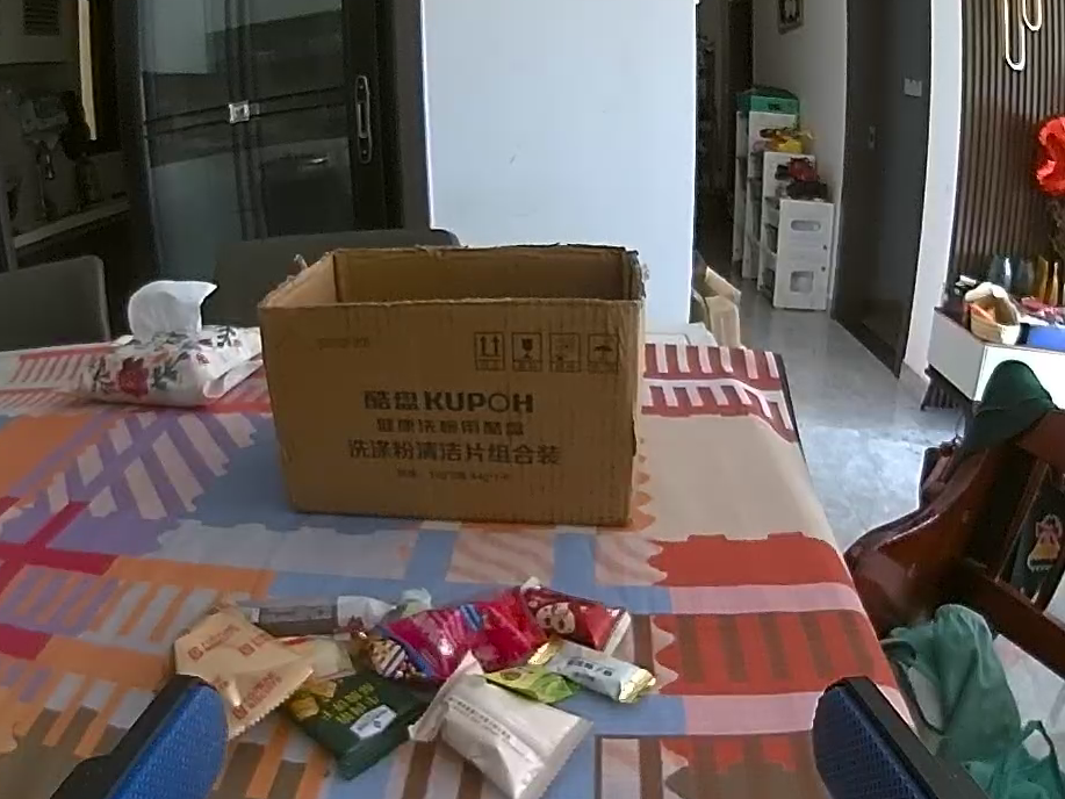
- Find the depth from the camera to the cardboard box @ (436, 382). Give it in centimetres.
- approx. 41.8 centimetres
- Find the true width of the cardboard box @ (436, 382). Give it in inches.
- approx. 8.9 inches
